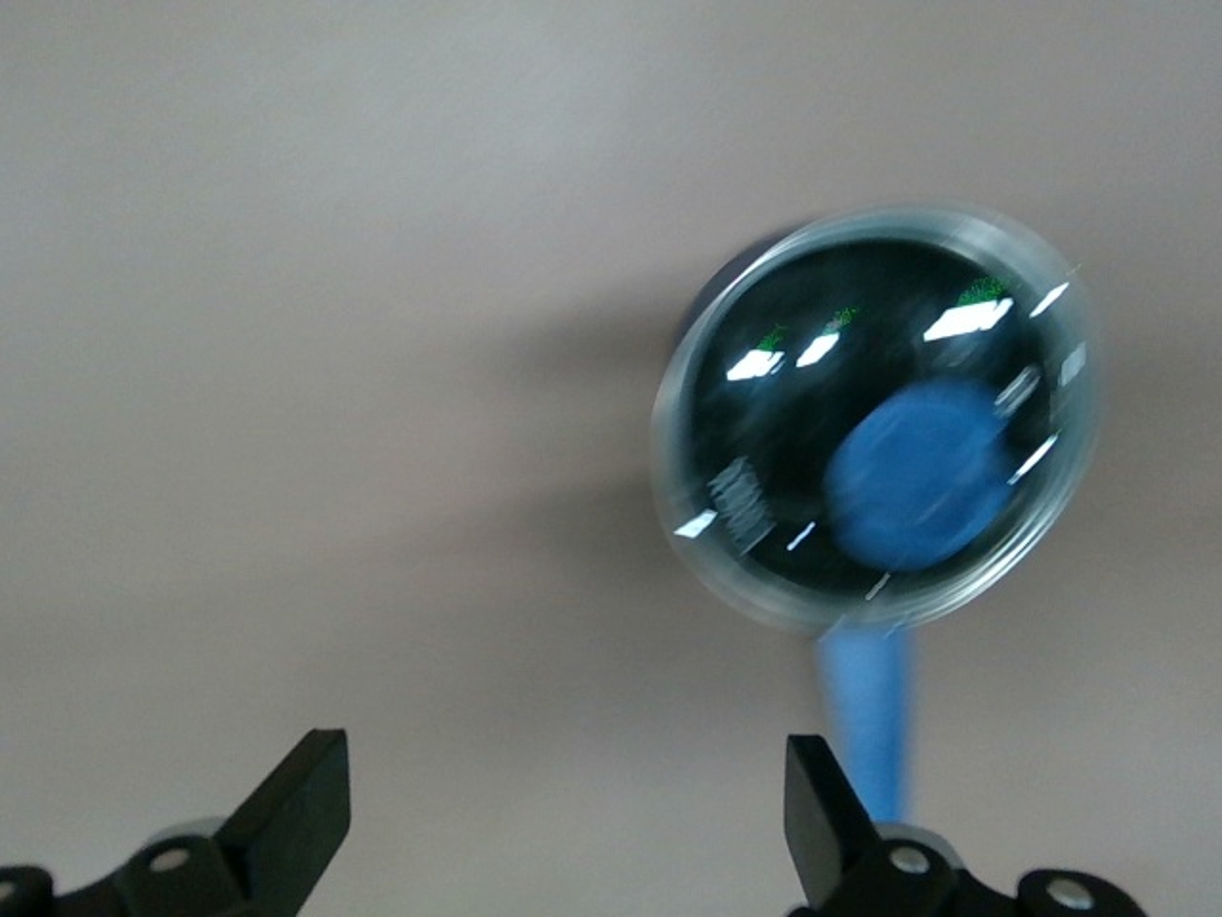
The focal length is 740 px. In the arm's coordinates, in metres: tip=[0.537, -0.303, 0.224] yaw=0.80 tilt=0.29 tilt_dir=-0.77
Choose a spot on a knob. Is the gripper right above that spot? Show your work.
Knob: at (925, 474)
Spot straight below the gripper: (594, 424)
Gap right in the image: about 0.117 m
Gap up in the image: about 0.020 m, after correcting for the viewing angle (in raw pixels, the point is below the landing spot)
Image right, in the arm's axes = (cos(yaw), sin(yaw)) = (cos(0.80), sin(0.80)) = (0.697, 0.717)
Image up, in the arm's axes = (-sin(yaw), cos(yaw)) = (-0.717, 0.697)
Move = gap right * image right + gap up * image up = 0.117 * (0.697, 0.717) + 0.020 * (-0.717, 0.697) = (0.067, 0.098) m
Target = tip + move = (0.537, -0.303) + (0.067, 0.098) = (0.604, -0.205) m
Length of the move = sqrt(0.067^2 + 0.098^2) = 0.119 m
Lined up (within 0.02 m)? 0.119 >= 0.02, so no
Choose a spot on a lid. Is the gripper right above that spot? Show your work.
Lid: at (802, 423)
Spot straight below the gripper: (594, 424)
Gap right in the image: about 0.080 m
Gap up in the image: about 0.031 m
Image right, in the arm's axes = (cos(yaw), sin(yaw)) = (cos(0.80), sin(0.80)) = (0.697, 0.717)
Image up, in the arm's axes = (-sin(yaw), cos(yaw)) = (-0.717, 0.697)
Move = gap right * image right + gap up * image up = 0.080 * (0.697, 0.717) + 0.031 * (-0.717, 0.697) = (0.034, 0.079) m
Target = tip + move = (0.537, -0.303) + (0.034, 0.079) = (0.571, -0.224) m
Length of the move = sqrt(0.034^2 + 0.079^2) = 0.086 m
Lined up (within 0.02 m)? 0.086 >= 0.02, so no
